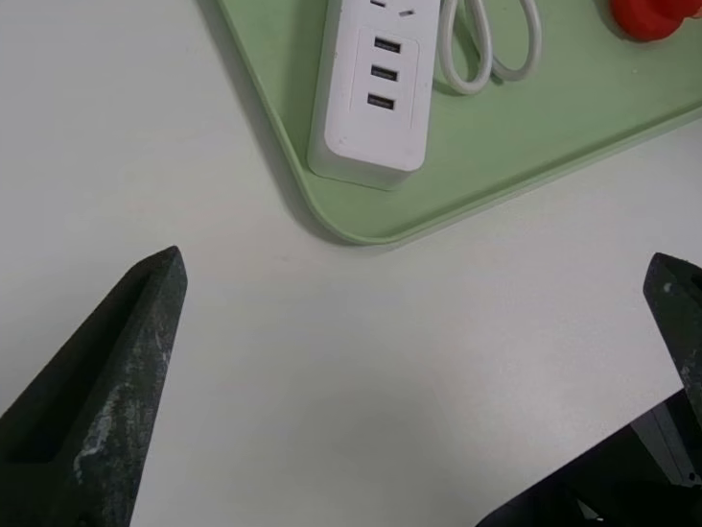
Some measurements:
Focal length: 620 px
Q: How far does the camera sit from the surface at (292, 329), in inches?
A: 11.2
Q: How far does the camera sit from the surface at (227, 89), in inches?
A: 11.6
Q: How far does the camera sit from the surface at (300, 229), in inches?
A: 11.6
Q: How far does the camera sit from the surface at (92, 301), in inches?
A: 10.3
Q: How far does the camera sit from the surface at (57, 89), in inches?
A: 10.7
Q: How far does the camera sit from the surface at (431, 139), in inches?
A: 12.6
